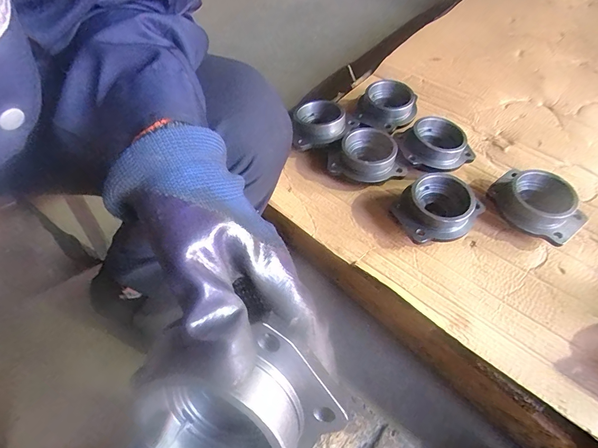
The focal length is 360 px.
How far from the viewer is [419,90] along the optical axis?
72.8 centimetres

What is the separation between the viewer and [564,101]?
0.66m

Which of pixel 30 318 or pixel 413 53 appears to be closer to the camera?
pixel 30 318

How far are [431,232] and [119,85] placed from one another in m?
0.41

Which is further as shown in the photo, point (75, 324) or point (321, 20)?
point (321, 20)

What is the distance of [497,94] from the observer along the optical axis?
2.239 feet

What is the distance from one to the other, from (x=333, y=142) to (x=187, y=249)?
1.503ft

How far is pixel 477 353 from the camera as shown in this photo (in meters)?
0.42

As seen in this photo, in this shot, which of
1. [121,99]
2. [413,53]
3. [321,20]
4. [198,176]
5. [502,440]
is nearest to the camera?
[198,176]

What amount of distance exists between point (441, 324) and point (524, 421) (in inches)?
5.88

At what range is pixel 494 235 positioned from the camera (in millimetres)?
517

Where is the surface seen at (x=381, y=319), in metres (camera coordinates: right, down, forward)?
(0.125, 0.144, 0.542)

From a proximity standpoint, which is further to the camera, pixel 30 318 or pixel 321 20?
pixel 321 20

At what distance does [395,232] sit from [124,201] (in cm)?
40.9

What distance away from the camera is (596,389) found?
0.40 metres

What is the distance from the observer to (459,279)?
477mm

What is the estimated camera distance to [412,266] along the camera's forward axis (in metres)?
0.49

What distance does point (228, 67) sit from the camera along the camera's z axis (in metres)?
0.29

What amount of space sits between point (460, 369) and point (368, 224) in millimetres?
228

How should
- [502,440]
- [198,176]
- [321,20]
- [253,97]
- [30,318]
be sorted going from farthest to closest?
[321,20]
[30,318]
[502,440]
[253,97]
[198,176]

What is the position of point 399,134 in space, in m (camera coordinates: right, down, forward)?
(0.167, -0.149, 0.596)

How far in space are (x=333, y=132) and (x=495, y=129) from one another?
293 millimetres

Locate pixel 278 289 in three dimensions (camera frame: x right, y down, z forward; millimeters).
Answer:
(-11, 34, 182)
